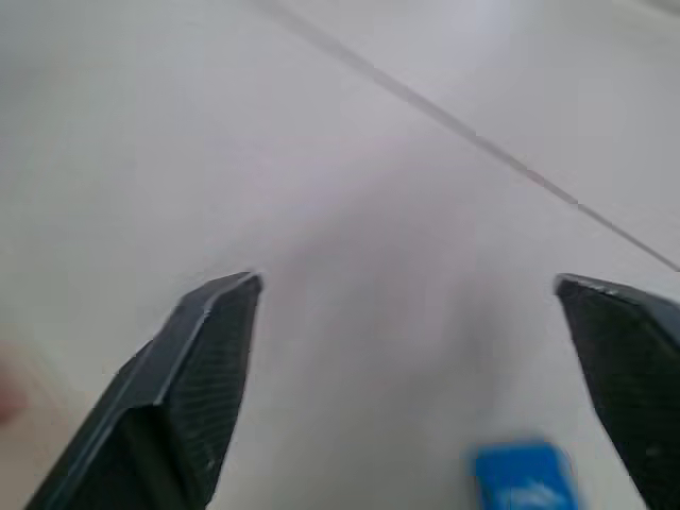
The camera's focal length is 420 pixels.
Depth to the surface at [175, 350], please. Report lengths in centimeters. ~6.4cm
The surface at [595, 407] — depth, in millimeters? ~83mm
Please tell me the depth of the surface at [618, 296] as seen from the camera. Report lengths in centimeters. ~7.7cm
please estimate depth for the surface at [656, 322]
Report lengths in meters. ~0.068m
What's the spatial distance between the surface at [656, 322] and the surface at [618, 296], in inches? ~0.4in
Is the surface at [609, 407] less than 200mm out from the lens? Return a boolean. True
